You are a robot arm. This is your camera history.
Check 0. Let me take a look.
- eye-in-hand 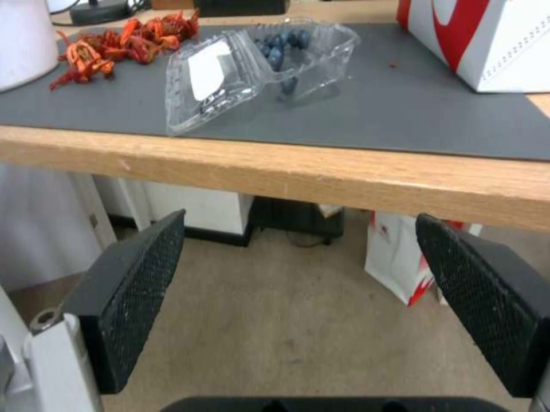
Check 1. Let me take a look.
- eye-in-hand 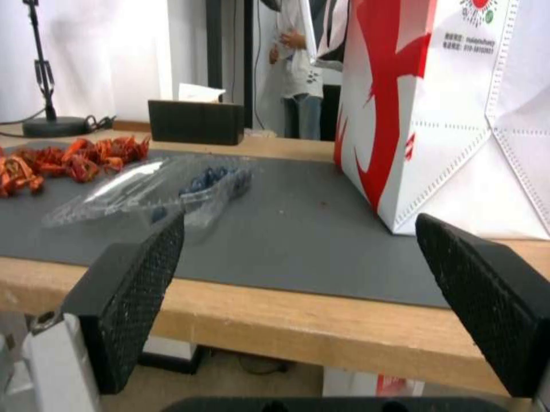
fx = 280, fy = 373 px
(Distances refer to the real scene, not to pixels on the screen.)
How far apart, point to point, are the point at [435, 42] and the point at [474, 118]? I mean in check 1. About 8 cm.
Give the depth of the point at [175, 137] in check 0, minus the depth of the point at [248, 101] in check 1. -117 cm.
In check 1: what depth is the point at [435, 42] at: About 27 cm.
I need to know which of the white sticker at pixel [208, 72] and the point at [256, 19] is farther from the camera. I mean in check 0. The point at [256, 19].
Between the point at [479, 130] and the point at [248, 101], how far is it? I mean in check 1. About 125 cm.
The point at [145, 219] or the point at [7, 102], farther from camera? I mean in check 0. The point at [145, 219].
